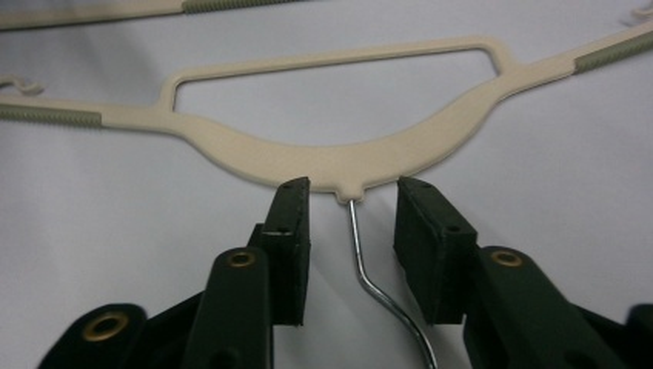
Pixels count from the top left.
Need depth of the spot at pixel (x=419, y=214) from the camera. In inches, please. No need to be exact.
3
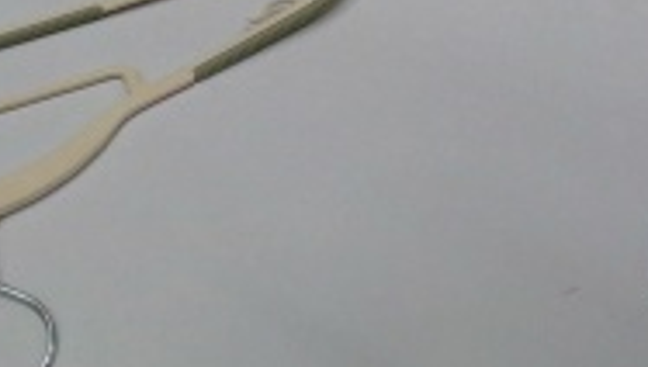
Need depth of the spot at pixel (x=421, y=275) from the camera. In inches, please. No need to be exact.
10
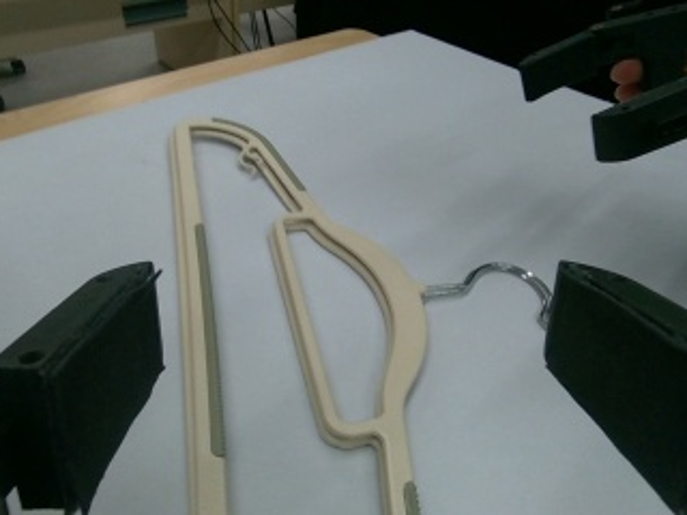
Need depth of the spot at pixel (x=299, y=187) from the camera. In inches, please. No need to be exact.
13
